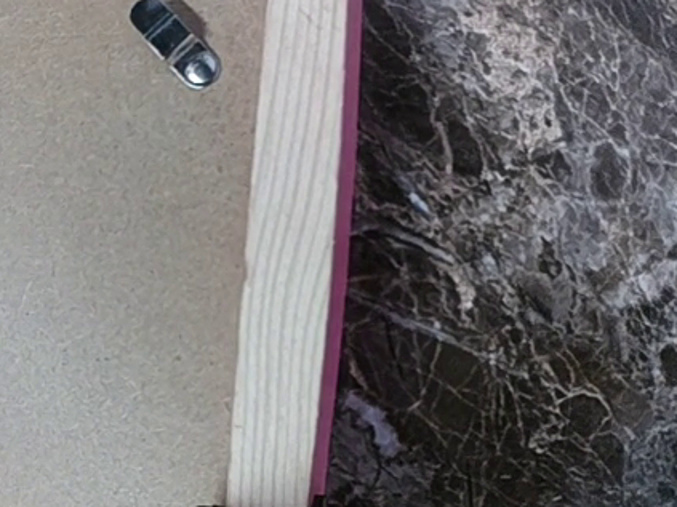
(1) Camera-to-spot at pixel (207,408) range? A rough figure will do.
Solution: 10 centimetres
(2) What's the distance from my viewpoint to the spot at pixel (322,71)? A rough figure will do.
Solution: 9 centimetres
(3) The spot at pixel (471,303) and the spot at pixel (223,183): distance? A rough figure will do.
Solution: 5 centimetres
